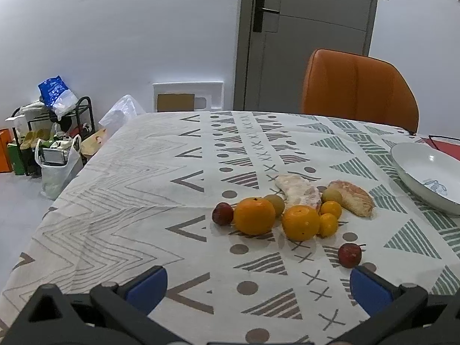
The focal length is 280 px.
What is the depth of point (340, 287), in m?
0.239
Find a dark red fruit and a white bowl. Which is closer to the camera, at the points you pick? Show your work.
Dark red fruit: pixel (349, 253), depth ≈ 25.6 cm
White bowl: pixel (440, 179), depth ≈ 43.1 cm
Depths: 25.6 < 43.1
Answer: dark red fruit
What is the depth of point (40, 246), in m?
0.229
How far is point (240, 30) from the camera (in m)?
1.450
